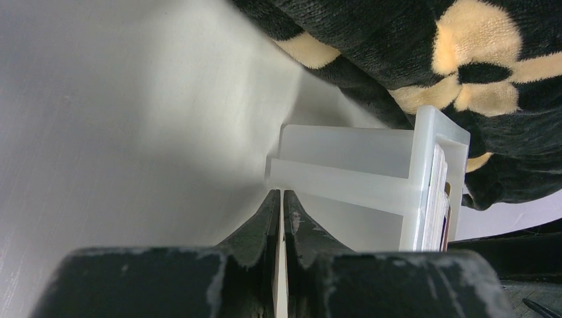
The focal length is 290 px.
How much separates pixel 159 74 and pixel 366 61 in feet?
0.298

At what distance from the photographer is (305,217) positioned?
10.2 cm

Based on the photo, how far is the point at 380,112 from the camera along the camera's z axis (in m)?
0.232

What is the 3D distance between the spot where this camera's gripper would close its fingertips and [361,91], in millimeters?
100

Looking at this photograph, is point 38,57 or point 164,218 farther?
point 164,218

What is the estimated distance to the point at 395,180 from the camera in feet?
0.367

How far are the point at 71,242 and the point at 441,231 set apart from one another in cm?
15.9

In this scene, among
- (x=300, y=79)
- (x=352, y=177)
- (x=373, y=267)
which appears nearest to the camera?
(x=373, y=267)

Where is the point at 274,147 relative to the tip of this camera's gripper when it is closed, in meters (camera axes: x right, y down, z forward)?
(-0.004, -0.025, 0.009)

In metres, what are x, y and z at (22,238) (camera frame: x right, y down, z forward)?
(-0.072, 0.022, 0.078)

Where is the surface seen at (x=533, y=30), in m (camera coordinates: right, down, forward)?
(0.111, -0.058, 0.127)

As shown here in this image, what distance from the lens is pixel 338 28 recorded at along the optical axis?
10.6 cm

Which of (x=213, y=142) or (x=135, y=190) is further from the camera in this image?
(x=213, y=142)

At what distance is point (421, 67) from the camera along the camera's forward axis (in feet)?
0.478

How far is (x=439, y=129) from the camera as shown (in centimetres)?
11.7

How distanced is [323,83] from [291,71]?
0.110 feet

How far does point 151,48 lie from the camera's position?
100 millimetres

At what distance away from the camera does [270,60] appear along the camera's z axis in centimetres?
14.8

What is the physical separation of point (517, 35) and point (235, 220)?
15.8 centimetres

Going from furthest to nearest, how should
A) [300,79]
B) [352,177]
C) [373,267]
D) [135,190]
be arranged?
[300,79]
[352,177]
[135,190]
[373,267]

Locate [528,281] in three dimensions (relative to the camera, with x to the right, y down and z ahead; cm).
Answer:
(12.3, 6.2, 14.4)

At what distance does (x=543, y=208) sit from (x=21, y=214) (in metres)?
0.841

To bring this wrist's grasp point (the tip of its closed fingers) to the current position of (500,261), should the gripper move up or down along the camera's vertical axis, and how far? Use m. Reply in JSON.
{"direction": "down", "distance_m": 0.044}

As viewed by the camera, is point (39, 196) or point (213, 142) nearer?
point (39, 196)

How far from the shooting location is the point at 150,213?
10.6 cm

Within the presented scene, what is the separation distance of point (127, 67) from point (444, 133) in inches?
4.99

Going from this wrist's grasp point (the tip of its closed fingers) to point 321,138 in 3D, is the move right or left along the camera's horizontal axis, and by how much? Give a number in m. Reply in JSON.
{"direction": "right", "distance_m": 0.020}
